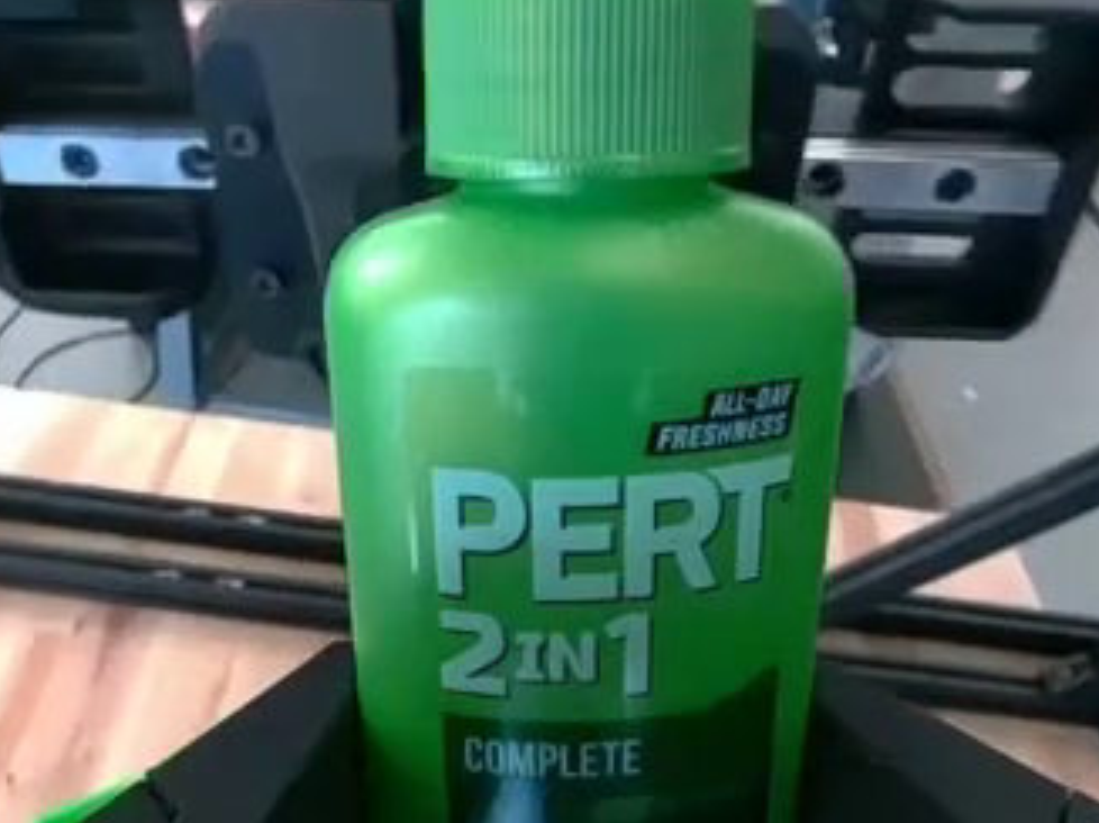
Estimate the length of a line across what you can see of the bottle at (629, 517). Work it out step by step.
Actual span ≈ 3.5 cm
Edges: (345, 517), (824, 517)
Span in pixels = 824 - 345 = 479 px
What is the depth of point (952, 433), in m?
2.515
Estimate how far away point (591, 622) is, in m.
0.075
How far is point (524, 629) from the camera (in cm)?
7.6
